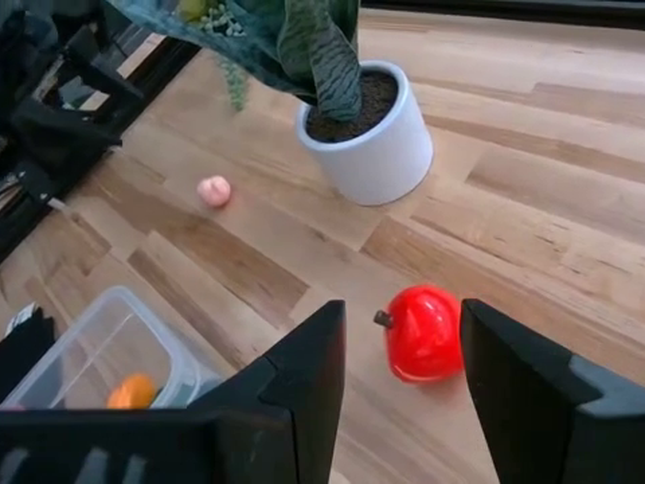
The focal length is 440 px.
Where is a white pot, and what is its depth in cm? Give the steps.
Location: (375, 166)
Edges: (324, 171), (416, 104)
Apparent size = √((416 - 324)² + (171 - 104)²) = 114 px
Actual size ≈ 8.8 cm
Distance = focal length × actual size / apparent size = 440 × 8.8 / 114 = 34.0 cm
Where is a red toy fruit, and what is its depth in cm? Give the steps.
Location: (419, 321)
Edges: (417, 287), (419, 382)
Apparent size = √((419 - 417)² + (382 - 287)²) = 95 px
Actual size ≈ 5.5 cm
Distance = focal length × actual size / apparent size = 440 × 5.5 / 95 = 25.5 cm
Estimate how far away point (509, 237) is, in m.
0.312
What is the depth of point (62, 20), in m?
0.401
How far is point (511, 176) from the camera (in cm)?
33.6
